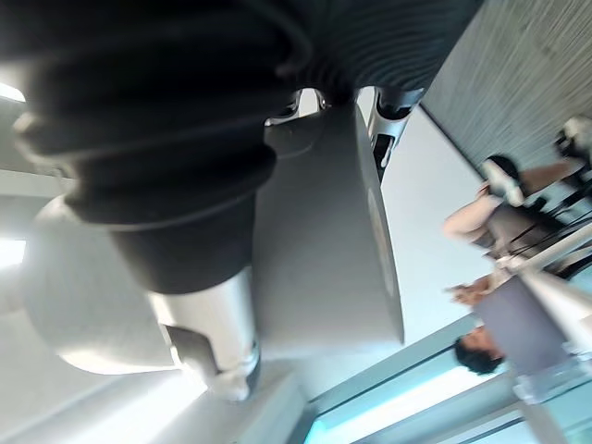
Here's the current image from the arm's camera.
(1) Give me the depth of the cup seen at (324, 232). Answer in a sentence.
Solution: The depth is 3 inches.
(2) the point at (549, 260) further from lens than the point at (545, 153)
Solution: Nope
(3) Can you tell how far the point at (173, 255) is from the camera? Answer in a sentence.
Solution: The point at (173, 255) sits about 3 inches away.
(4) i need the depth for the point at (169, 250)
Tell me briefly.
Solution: Around 3 inches.
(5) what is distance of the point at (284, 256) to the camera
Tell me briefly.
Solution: Looks like 4 inches.
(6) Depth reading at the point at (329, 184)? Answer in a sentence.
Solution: It's 3 inches away.
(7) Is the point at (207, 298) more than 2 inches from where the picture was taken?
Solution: Yep
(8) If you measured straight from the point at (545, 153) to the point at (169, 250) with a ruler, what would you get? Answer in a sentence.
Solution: The distance is about 101 inches.
